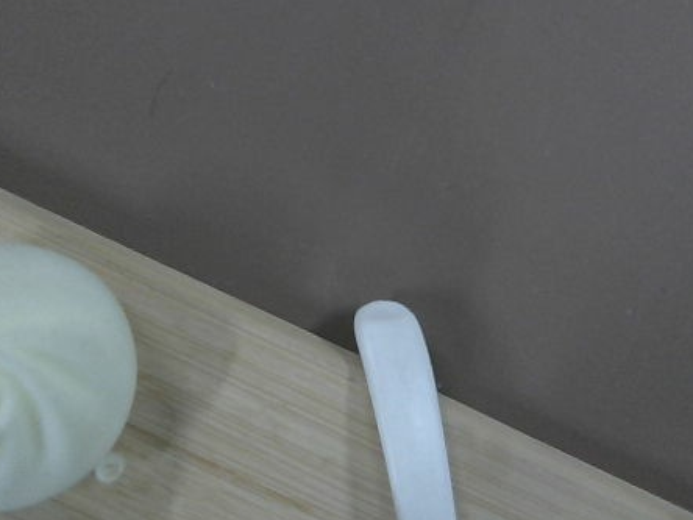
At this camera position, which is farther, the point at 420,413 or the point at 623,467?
the point at 623,467

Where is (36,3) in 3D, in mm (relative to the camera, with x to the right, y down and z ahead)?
(-81, -68, 196)

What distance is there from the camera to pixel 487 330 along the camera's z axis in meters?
0.19

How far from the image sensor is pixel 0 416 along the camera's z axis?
0.470ft

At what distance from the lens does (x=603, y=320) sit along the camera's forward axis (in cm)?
19.4

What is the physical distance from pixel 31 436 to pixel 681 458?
0.530ft

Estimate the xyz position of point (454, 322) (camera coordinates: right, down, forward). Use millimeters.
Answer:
(29, 17, 195)

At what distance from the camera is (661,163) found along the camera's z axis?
19.4cm

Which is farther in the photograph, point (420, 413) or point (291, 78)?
point (291, 78)

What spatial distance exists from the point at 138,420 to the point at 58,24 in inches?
4.16

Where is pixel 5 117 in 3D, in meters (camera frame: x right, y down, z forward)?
(-0.089, -0.037, 0.196)

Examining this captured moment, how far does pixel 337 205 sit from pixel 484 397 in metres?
0.07

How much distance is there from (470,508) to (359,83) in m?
0.11

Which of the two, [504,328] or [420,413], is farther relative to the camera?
[504,328]

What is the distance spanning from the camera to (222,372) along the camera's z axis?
17.9cm

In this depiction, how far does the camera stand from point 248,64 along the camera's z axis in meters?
0.20

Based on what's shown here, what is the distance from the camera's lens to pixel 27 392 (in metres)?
0.14

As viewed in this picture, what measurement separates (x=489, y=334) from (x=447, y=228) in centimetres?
3.1

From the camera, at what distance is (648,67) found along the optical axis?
0.19 metres

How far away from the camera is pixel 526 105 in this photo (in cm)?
19.4
